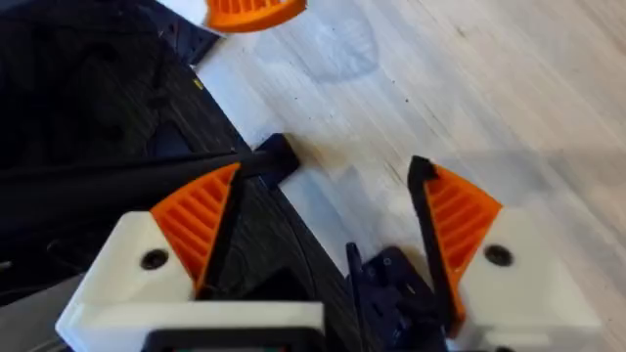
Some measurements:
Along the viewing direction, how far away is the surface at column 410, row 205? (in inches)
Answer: 14.1
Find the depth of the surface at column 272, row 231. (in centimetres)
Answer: 129.7
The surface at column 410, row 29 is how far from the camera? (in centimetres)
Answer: 34.1
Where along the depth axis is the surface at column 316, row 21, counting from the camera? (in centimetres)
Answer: 37.2
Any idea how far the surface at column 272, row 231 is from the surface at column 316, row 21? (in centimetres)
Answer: 101.1
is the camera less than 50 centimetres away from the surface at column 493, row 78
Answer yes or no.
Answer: Yes.
